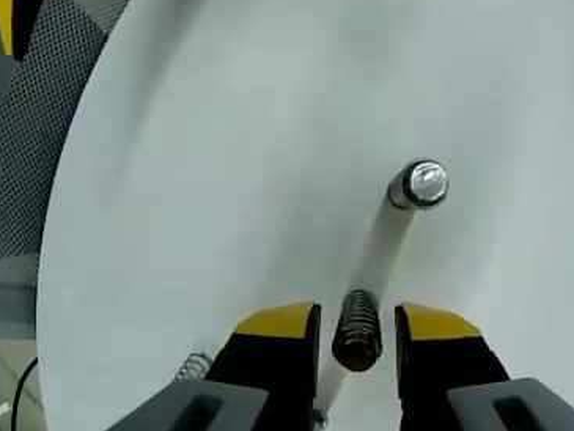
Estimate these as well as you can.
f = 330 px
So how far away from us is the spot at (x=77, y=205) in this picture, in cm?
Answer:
Approximately 18.7 cm.
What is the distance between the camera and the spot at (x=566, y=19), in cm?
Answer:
11.8 cm from the camera.
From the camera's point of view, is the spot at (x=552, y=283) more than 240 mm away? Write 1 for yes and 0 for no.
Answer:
0
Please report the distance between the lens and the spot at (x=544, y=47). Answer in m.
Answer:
Close to 0.124 m.
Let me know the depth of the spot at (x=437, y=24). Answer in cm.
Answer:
13.8 cm.
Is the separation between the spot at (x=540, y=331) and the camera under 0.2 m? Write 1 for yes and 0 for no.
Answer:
1
